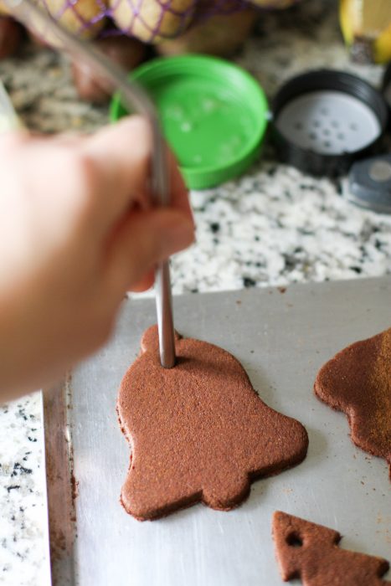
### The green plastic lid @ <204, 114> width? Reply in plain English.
It's about 7.1 cm across.

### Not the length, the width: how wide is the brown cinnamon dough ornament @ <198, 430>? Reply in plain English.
Close to 7.3 cm.

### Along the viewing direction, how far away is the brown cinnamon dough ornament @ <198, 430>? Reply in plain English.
Close to 44.2 cm.

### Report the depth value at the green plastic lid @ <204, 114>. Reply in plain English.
I'd say 54.3 cm.

